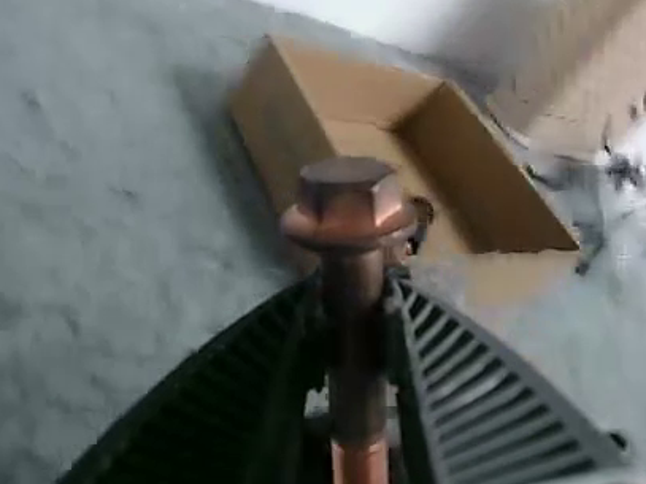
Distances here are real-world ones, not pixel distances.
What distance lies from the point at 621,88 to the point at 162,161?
0.414 metres

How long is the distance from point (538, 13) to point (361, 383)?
0.603 meters

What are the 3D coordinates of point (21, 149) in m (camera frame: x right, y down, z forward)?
(-0.120, -0.037, 0.296)

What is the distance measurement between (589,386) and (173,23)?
320 millimetres

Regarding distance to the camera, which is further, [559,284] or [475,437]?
[559,284]

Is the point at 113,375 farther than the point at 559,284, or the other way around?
the point at 559,284

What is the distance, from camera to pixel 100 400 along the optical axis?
0.774 ft

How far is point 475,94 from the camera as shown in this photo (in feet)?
2.062

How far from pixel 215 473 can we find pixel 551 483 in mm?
40

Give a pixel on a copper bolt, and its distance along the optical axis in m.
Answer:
(349, 207), 0.109 m

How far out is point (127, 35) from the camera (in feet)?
1.304

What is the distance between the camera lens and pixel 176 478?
0.088 m

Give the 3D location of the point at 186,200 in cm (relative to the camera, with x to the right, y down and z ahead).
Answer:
(-6.1, -1.9, 32.4)

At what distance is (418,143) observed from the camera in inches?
18.66

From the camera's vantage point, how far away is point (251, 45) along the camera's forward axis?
468mm

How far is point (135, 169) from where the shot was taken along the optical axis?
321 millimetres

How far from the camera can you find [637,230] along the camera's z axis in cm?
56.3

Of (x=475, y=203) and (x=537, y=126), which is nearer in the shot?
(x=475, y=203)
